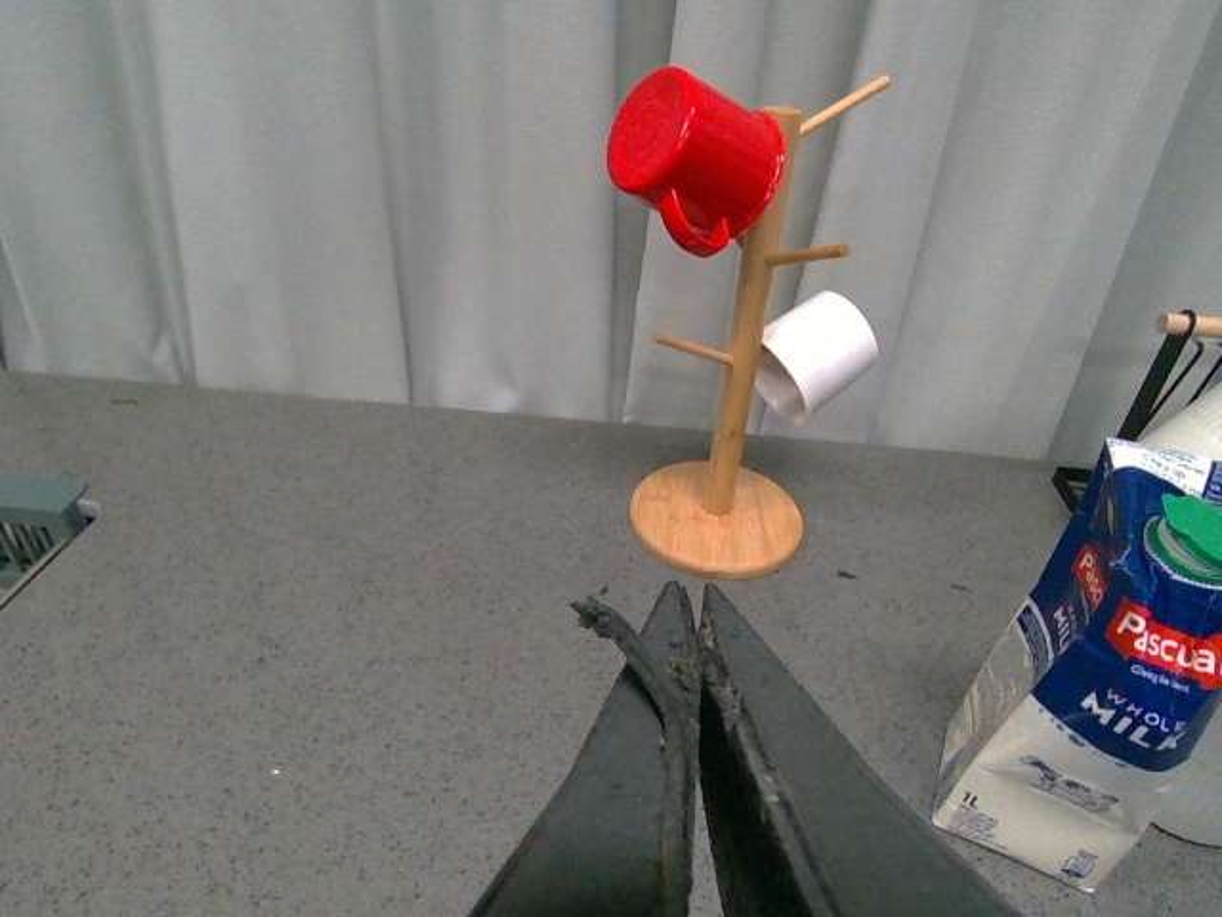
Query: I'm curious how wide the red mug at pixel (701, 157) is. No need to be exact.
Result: 7 cm wide.
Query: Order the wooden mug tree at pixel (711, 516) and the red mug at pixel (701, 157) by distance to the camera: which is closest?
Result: That would be the red mug.
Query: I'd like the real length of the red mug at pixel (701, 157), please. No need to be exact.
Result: Approximately 10 cm.
